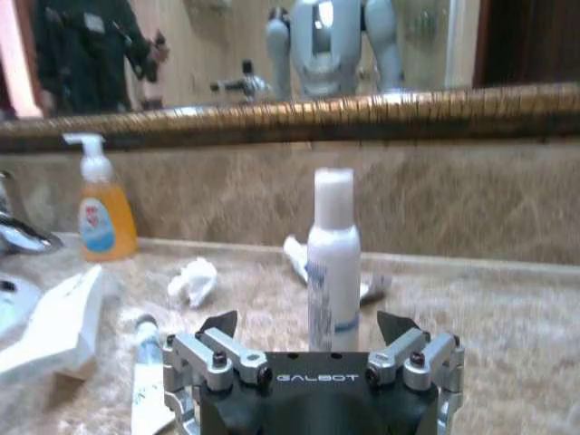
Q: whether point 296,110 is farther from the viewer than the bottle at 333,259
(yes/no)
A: yes
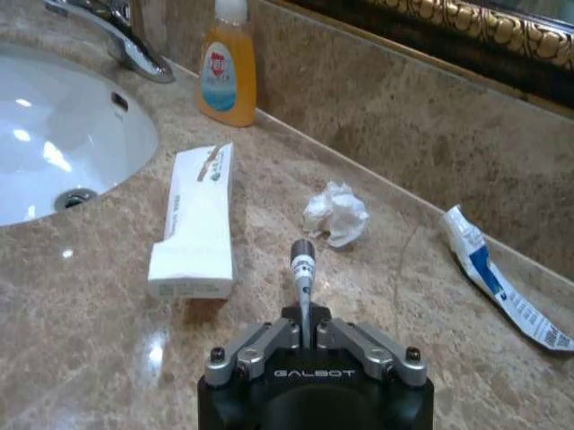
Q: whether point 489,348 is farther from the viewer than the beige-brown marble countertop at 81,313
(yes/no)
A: yes
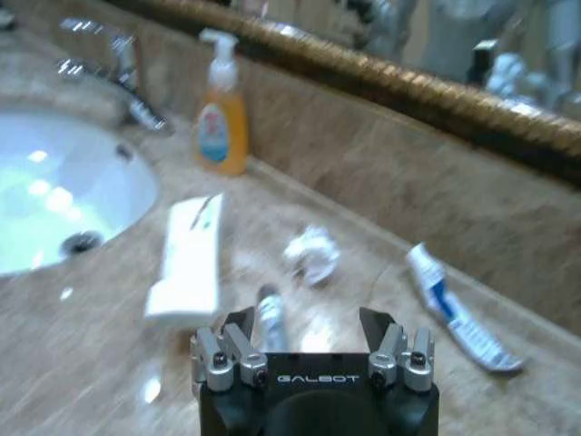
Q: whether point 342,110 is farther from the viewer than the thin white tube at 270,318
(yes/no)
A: yes
